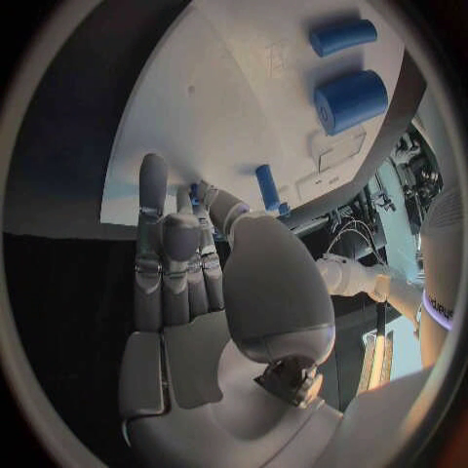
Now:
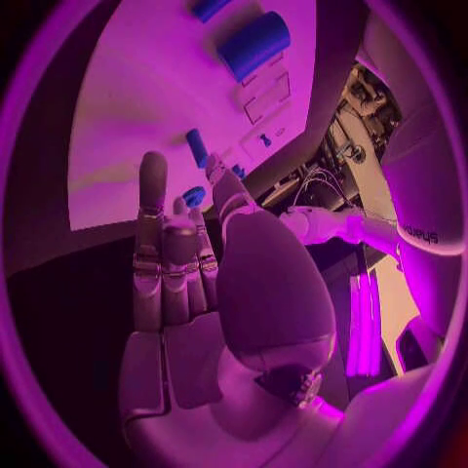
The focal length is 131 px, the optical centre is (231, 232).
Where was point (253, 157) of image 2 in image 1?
[301, 197]
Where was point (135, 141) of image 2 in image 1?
[199, 159]
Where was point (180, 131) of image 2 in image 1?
[251, 163]
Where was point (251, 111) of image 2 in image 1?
[323, 161]
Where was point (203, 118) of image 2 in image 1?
[275, 155]
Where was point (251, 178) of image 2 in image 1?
[292, 214]
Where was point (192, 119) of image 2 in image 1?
[265, 153]
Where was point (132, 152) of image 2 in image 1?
[192, 169]
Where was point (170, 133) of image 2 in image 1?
[239, 160]
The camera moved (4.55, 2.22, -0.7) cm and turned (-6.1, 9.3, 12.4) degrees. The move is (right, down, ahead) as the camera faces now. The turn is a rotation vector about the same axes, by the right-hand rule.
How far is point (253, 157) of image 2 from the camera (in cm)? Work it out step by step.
Same point in image 1: (301, 197)
Lens distortion: too large to triangulate
Depth ≈ 29.2 cm
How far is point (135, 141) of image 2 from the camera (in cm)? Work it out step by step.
Same point in image 1: (199, 159)
Lens distortion: too large to triangulate
Depth ≈ 10.4 cm
